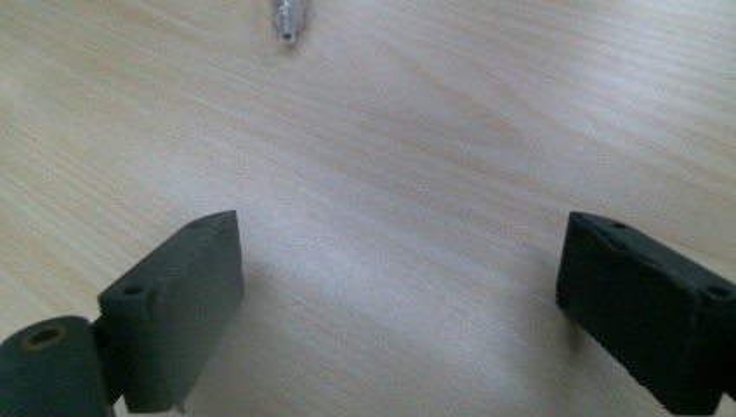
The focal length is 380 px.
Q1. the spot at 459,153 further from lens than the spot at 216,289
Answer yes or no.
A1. Yes

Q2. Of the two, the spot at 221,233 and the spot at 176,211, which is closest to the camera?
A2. The spot at 221,233

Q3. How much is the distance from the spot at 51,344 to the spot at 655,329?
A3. Around 94 mm

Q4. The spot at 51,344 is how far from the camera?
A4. Around 52 mm

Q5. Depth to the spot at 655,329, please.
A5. Around 63 mm

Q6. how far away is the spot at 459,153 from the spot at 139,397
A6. Around 102 mm

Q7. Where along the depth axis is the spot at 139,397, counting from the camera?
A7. Around 62 mm

